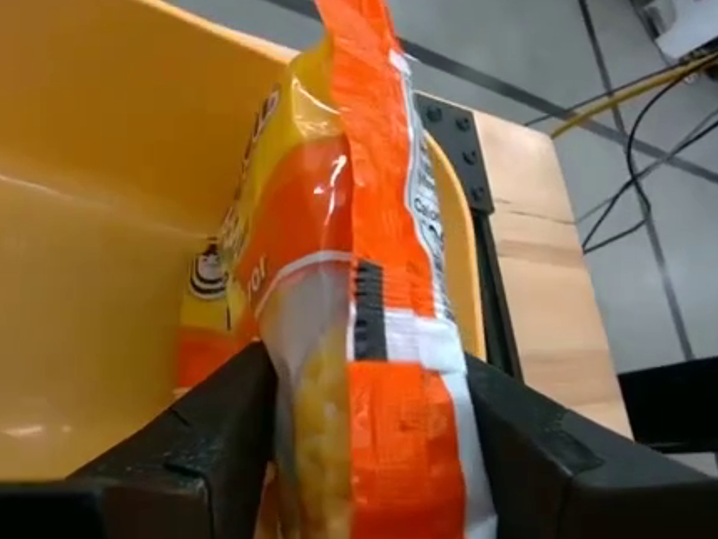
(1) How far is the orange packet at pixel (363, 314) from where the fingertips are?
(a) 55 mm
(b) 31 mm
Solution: b
